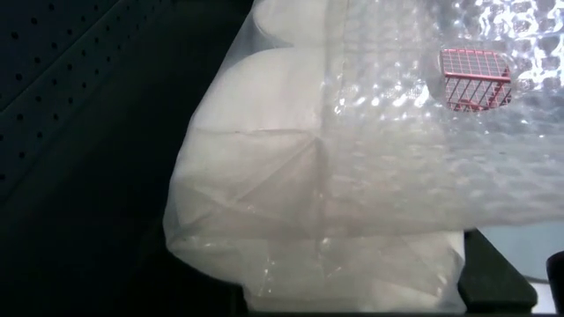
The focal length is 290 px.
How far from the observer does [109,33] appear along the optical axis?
36.2 cm

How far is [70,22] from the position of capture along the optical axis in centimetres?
31.6

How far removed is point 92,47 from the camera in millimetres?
342

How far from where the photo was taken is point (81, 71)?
0.331 metres

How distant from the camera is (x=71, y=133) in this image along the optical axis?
310 mm

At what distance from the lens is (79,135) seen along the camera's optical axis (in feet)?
1.006

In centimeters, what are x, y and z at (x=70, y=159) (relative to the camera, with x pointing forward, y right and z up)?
(29.0, -20.6, 0.1)

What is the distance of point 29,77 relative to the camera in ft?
0.926

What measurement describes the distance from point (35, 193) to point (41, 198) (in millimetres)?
11

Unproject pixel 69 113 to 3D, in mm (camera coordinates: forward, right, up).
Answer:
(322, -231, 53)

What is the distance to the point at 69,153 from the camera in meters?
0.294

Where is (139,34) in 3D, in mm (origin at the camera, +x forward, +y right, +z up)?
(394, -187, 171)

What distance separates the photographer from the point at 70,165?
286 millimetres
